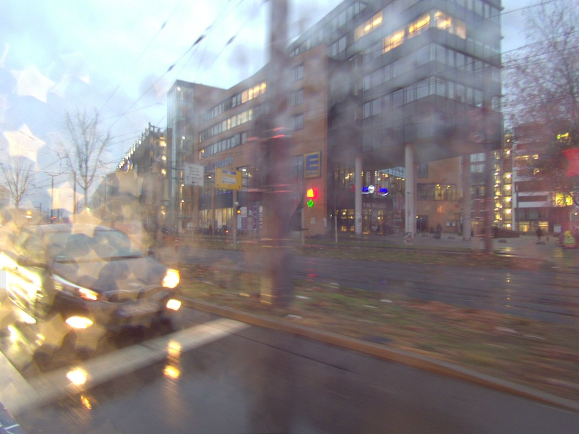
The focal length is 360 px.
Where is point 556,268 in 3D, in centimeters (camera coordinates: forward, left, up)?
(1419, -999, -190)

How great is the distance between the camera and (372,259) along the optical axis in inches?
683

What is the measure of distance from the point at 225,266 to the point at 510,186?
3234 cm

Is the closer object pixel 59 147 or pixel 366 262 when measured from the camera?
pixel 59 147

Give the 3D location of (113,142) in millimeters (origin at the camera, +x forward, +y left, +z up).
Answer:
(13257, 6646, 2741)

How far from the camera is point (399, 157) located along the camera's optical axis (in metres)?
45.2

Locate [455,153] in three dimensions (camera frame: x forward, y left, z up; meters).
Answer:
(43.12, -19.19, 7.18)

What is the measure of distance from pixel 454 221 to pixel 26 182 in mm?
69775

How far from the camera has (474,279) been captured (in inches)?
448

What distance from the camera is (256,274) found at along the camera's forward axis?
453 inches

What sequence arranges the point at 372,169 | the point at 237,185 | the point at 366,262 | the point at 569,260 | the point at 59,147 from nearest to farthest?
the point at 59,147
the point at 366,262
the point at 569,260
the point at 237,185
the point at 372,169

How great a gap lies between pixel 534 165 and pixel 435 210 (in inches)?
1422

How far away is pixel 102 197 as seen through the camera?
4554cm

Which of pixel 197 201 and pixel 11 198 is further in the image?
pixel 197 201

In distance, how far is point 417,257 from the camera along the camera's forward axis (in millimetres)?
18491

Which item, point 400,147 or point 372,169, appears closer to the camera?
point 400,147

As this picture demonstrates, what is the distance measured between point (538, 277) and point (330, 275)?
6710mm

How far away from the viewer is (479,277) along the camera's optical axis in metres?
11.8

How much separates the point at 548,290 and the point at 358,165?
3545 cm

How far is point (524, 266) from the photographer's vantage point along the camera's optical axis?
1477 centimetres

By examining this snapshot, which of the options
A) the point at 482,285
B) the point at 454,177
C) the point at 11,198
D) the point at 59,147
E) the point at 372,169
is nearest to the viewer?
the point at 482,285

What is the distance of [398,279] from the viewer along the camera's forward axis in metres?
11.3

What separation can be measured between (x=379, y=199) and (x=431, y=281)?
128 feet
